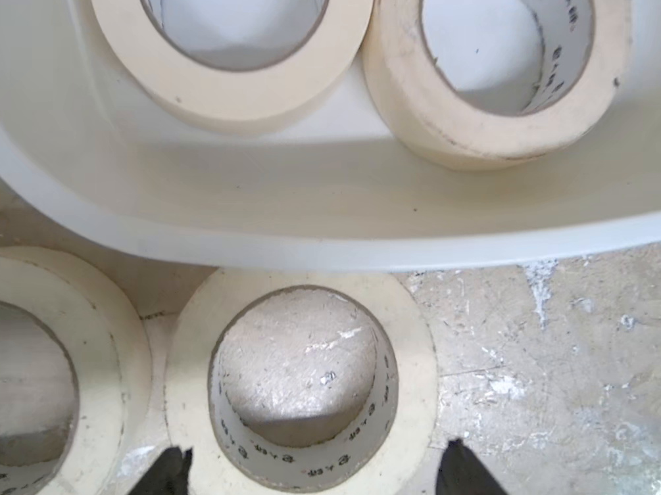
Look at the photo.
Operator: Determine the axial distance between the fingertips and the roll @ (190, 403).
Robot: 0.069 meters
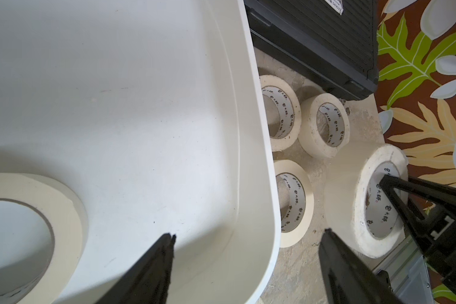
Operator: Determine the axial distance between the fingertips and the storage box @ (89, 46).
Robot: 0.187 meters
